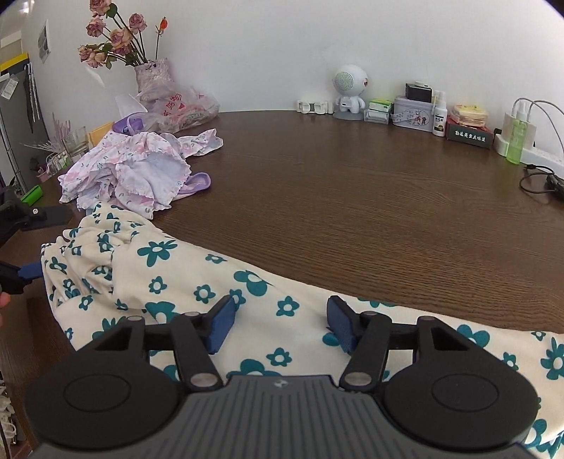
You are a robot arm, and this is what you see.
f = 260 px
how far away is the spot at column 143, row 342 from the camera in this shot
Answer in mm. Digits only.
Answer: 71
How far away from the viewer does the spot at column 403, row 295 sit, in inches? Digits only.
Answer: 7
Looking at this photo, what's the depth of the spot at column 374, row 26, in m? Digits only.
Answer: 0.43
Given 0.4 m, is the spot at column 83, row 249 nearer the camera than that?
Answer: yes
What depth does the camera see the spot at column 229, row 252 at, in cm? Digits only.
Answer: 23
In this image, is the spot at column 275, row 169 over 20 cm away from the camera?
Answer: yes
